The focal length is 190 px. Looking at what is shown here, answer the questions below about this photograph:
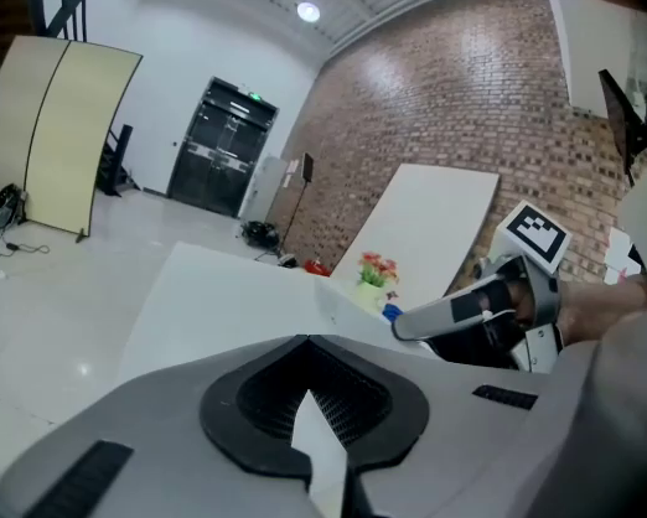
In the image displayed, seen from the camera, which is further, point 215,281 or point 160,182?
point 160,182

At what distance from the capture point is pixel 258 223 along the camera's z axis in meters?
3.47

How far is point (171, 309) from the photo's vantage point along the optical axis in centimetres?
25.7

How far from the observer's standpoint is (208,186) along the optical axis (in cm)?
411.6

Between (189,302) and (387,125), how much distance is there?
253.7cm

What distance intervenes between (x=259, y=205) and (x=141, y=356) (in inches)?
171.99

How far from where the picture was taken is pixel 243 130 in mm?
3950

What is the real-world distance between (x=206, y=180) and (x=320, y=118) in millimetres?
3204

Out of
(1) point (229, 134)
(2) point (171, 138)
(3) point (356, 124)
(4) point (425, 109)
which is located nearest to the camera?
(4) point (425, 109)

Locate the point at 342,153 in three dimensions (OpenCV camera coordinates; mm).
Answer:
(304, -1532, 2484)

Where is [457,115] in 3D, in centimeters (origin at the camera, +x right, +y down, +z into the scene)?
(126.8, -126.1, 125.2)

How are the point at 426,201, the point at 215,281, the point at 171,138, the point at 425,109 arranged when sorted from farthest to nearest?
the point at 171,138 > the point at 425,109 > the point at 426,201 > the point at 215,281

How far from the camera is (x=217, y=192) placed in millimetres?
4297

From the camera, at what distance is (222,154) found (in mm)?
3957

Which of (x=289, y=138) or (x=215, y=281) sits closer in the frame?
(x=215, y=281)

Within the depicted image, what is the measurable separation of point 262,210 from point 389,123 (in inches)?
128.65

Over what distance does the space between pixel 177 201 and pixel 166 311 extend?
5198 millimetres

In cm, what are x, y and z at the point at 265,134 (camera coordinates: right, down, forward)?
(-150.1, -335.3, 425.7)

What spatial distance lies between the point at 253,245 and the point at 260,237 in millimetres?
216

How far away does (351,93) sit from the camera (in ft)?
8.47

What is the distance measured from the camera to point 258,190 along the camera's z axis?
3.96 metres

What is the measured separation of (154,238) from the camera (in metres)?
1.85

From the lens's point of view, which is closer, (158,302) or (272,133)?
(158,302)
